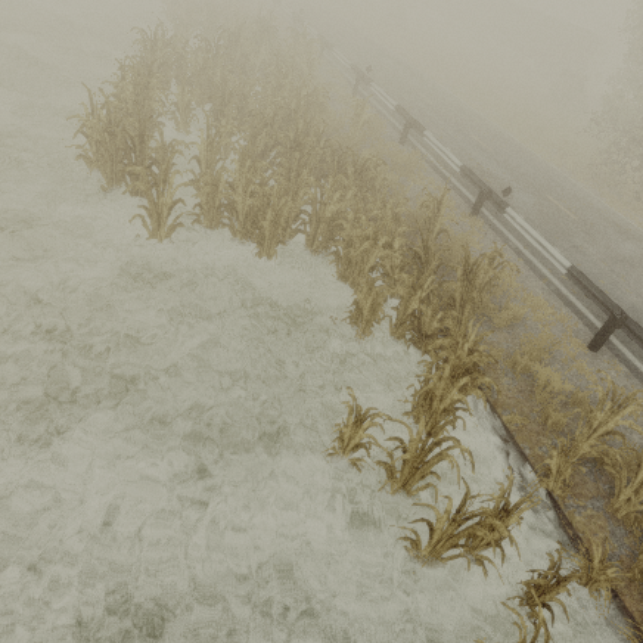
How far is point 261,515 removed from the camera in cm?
557

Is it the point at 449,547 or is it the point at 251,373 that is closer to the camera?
the point at 449,547

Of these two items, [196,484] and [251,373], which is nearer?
[196,484]

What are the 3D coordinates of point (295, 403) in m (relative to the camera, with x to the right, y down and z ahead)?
(-0.34, 1.16, 6.90)

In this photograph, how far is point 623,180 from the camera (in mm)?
20259

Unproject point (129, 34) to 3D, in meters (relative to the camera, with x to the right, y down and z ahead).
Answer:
(-7.14, -10.84, 18.38)

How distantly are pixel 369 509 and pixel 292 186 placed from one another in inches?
260

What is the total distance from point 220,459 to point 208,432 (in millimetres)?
416

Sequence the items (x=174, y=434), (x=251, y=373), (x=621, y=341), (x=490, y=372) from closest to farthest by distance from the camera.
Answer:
(x=174, y=434)
(x=251, y=373)
(x=490, y=372)
(x=621, y=341)

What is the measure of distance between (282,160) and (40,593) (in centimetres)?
869

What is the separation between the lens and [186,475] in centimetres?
574

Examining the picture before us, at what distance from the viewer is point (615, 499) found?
5857 millimetres

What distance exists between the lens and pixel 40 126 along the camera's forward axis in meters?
11.2

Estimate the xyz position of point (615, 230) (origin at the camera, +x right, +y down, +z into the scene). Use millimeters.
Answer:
(9504, -2939, 14188)

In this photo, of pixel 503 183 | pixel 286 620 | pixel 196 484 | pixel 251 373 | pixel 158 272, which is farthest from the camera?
pixel 503 183

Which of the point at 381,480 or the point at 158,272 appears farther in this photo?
the point at 158,272

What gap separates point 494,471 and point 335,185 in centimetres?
559

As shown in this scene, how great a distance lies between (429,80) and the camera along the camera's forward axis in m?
26.3

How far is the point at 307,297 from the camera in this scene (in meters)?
8.83

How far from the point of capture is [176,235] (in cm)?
931

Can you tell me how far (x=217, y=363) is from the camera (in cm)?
714

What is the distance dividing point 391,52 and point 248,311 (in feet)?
95.1
